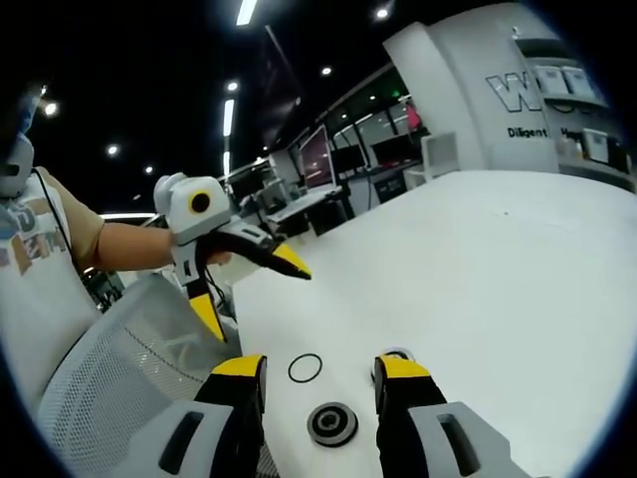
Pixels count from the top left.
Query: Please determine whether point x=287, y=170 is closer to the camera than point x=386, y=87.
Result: No
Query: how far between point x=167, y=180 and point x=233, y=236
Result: 4.3 inches
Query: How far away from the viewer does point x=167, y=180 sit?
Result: 7.4 inches
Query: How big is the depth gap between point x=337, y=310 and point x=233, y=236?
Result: 3.0 inches
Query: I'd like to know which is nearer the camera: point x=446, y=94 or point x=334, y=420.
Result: Point x=334, y=420
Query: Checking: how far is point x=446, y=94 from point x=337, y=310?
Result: 94.8 inches
